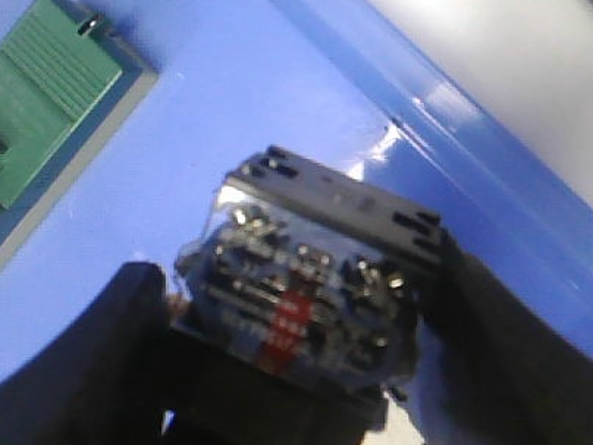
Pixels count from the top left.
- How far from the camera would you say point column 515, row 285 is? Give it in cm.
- 25 centimetres
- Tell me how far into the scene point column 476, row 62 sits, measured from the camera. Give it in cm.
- 25 centimetres
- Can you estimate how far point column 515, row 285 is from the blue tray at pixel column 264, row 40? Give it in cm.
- 12 centimetres
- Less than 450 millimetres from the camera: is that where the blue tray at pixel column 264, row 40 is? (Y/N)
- Y
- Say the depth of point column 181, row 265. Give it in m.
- 0.11 metres
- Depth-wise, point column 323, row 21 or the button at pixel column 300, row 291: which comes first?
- the button at pixel column 300, row 291
